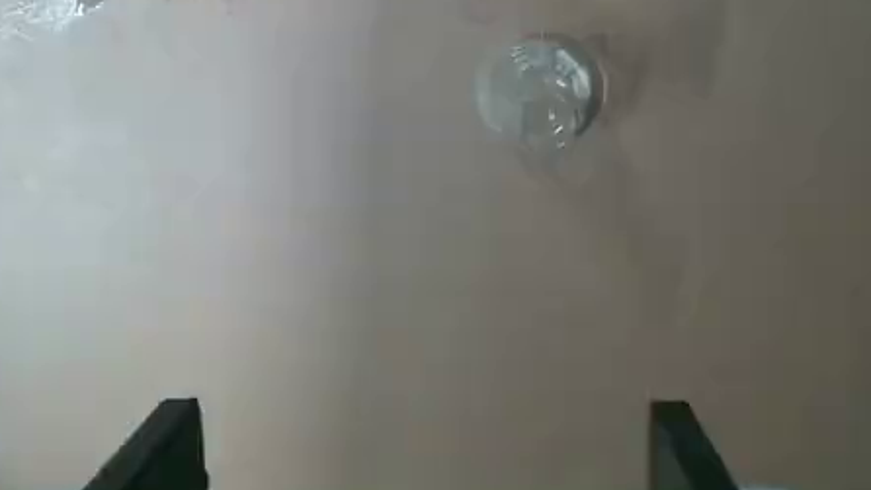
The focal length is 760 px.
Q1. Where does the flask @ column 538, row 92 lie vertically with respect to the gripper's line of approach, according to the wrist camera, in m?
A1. Up by 0.043 metres

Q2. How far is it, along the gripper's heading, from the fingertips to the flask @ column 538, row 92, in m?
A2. 0.440 metres

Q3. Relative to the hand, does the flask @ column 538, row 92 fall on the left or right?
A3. Right

